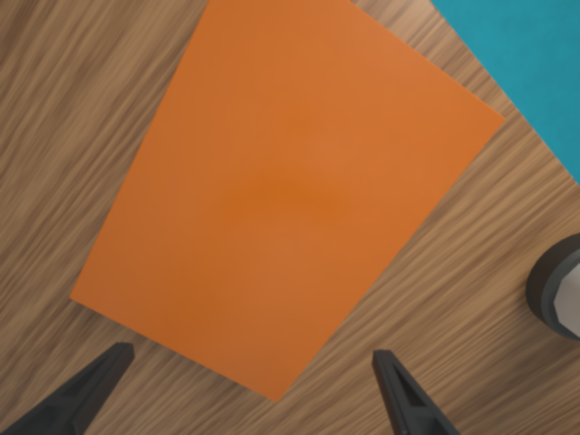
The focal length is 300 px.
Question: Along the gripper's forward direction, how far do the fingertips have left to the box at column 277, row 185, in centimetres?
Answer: Something like 7.7 centimetres.

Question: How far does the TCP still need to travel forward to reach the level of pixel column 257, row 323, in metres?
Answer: Roughly 0.076 metres ahead of the tips.

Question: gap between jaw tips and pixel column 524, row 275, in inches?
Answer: Around 9.7 inches to pixel column 524, row 275.

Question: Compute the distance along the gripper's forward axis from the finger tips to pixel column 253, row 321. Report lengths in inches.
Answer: About 3.0 inches.

